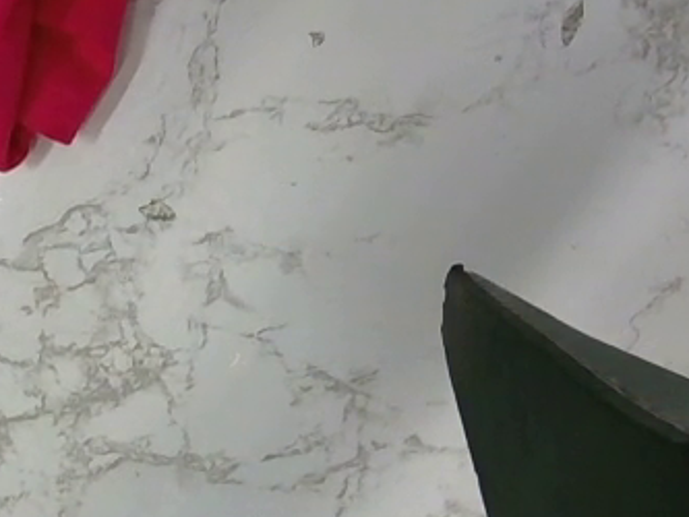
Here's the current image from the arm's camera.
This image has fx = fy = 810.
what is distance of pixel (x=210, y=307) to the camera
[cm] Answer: 28.9 cm
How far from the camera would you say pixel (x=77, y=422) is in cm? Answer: 30.2 cm
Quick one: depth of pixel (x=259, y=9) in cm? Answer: 26.5 cm
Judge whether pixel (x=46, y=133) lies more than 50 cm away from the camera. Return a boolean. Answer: False
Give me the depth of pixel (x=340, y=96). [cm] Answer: 27.1 cm
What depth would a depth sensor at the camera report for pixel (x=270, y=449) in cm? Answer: 30.0 cm
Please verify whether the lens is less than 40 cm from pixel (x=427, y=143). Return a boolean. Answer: True
